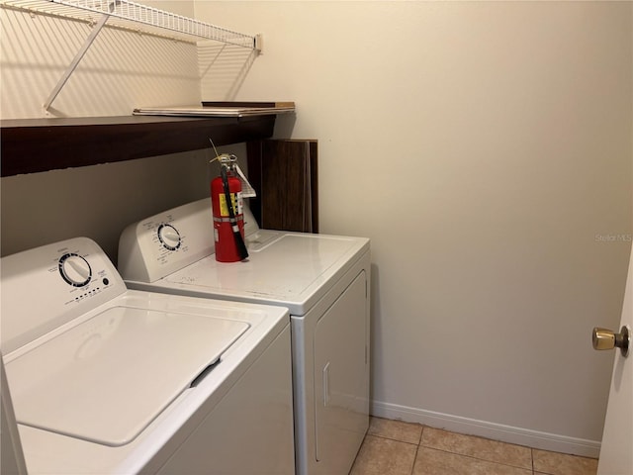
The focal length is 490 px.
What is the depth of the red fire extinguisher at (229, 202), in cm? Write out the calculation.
Endpoints: (222, 154), (232, 262)
Real size ≈ 37.8 cm
Apparent size = √((232 - 222)² + (262 - 154)²) = 108 px
Depth = focal length × real size / apparent size = 490 × 37.8 / 108 = 171.5 cm
